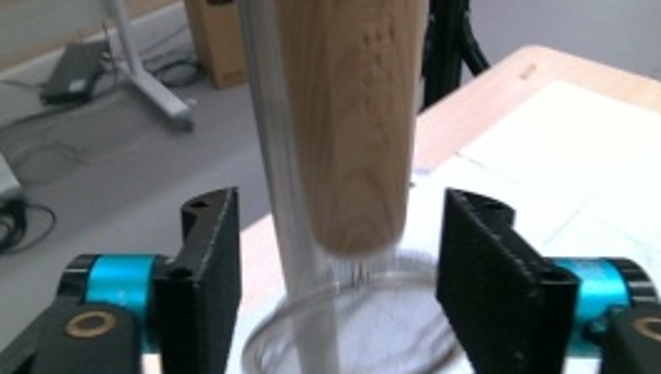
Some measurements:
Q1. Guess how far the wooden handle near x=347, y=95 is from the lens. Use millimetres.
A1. 82

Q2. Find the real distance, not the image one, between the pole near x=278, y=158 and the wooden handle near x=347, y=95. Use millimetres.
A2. 84

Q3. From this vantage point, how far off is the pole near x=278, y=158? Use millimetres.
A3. 163

